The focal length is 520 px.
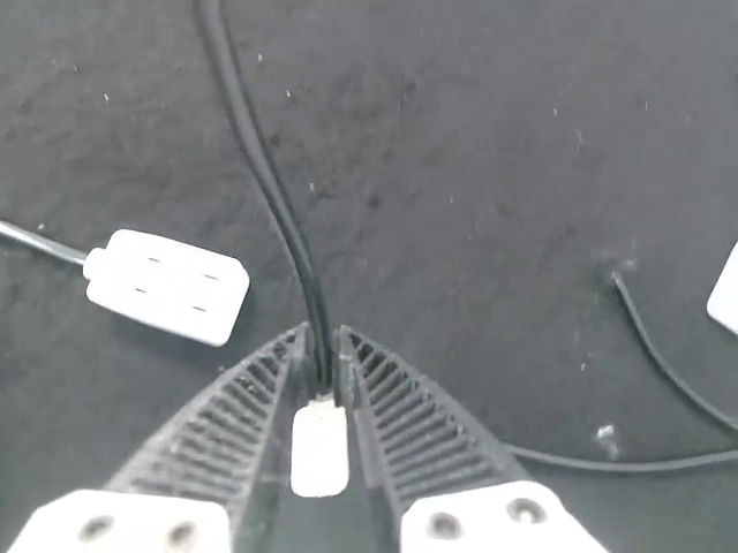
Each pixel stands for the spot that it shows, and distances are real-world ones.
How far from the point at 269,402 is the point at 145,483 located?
0.082 feet

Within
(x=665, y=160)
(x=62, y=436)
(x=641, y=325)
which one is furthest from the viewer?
(x=665, y=160)

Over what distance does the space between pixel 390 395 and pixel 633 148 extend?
0.617ft

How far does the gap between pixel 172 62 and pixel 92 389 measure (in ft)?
0.45

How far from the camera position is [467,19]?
24.3 cm

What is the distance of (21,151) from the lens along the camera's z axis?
207 mm

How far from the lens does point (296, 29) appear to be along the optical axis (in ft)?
0.77

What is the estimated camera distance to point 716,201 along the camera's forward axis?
0.23m

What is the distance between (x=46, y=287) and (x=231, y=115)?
97mm

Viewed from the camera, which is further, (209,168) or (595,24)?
(595,24)

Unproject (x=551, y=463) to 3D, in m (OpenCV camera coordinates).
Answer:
(0.069, 0.071, 0.191)

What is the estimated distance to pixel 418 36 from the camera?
0.782 feet

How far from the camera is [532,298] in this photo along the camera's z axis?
0.684 ft

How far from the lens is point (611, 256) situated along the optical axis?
21.6cm

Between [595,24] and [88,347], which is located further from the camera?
[595,24]

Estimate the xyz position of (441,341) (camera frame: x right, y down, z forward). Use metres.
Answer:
(0.030, 0.028, 0.200)

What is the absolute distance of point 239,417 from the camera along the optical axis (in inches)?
3.71
